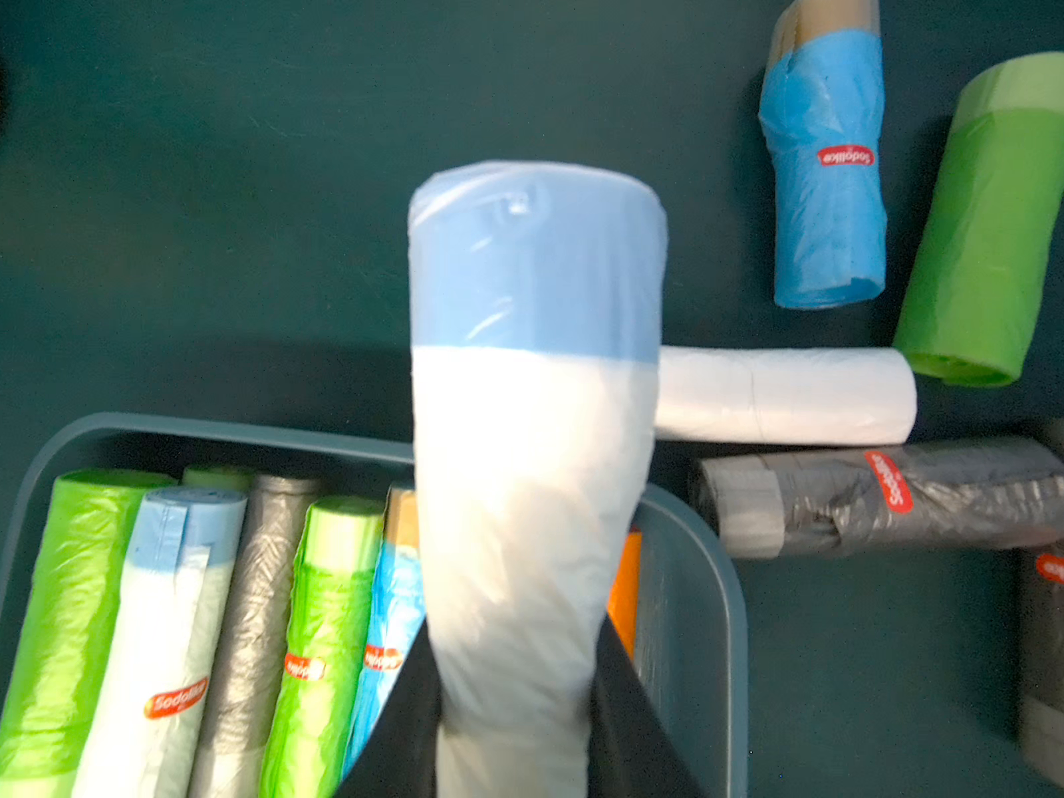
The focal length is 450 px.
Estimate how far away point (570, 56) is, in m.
0.30
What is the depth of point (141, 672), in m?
0.20
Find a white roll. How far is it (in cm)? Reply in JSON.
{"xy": [808, 397], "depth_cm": 22.0}
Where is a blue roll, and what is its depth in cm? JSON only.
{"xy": [822, 104], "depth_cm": 22.7}
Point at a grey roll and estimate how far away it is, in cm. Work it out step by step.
Pixel: (246, 677)
Edges: (221, 632), (286, 645)
Size in the image = √((286 - 221)² + (645 - 632)²) = 66 px
Actual size ≈ 3.2 cm
Distance = focal length · actual size / size in the image = 450 · 3.2 / 66 = 21.8 cm
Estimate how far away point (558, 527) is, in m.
0.07
